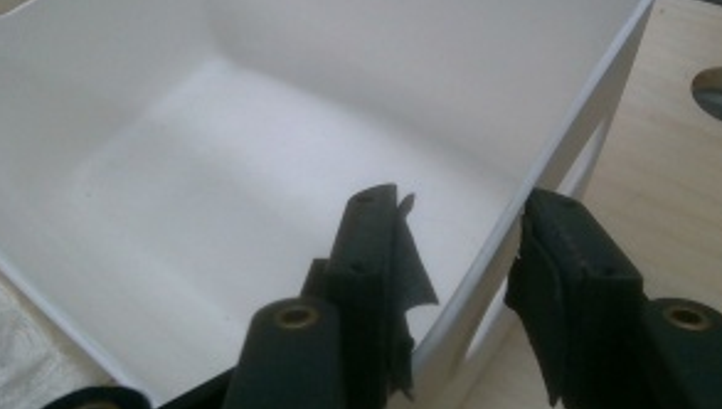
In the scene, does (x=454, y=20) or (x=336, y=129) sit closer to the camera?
(x=454, y=20)

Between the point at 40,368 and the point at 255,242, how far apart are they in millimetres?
105

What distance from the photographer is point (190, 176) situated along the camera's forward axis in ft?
0.956

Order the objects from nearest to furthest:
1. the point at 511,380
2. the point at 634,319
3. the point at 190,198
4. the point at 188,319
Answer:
1. the point at 634,319
2. the point at 511,380
3. the point at 188,319
4. the point at 190,198

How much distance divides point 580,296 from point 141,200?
0.259 meters

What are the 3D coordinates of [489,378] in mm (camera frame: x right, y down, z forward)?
(54, 73, 223)

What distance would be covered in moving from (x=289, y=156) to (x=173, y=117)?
76 millimetres

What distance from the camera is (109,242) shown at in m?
0.274

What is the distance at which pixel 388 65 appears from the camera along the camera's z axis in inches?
10.85

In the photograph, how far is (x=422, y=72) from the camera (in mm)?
264

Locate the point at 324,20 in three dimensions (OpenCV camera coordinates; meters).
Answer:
(-0.019, -0.098, 0.286)

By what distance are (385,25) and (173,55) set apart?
0.132 metres

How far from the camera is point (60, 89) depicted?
0.296 m

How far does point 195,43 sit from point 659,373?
0.315m

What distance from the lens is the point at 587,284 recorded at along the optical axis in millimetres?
68

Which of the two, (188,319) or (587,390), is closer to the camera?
(587,390)

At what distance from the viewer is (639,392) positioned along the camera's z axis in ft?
0.217

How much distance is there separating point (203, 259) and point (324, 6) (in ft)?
0.469

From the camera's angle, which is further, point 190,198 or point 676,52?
point 676,52

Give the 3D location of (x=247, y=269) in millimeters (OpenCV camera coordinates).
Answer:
(-52, 30, 257)

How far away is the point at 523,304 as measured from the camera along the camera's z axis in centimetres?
9.1

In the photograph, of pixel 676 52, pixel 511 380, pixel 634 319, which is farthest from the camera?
pixel 676 52

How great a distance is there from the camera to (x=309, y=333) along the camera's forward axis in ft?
0.216
